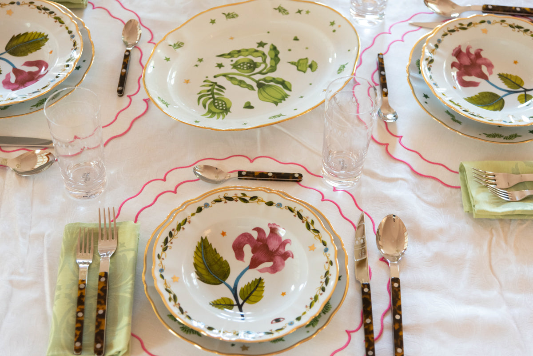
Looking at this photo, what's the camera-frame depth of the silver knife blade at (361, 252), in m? Approx. 0.858 metres.
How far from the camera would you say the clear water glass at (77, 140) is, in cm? Approx. 88.5 centimetres.
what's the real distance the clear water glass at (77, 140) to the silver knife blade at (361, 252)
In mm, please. Approx. 374 millimetres.
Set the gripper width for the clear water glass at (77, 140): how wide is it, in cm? Approx. 6.3 centimetres.
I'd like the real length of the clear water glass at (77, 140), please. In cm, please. Approx. 14.4 centimetres.
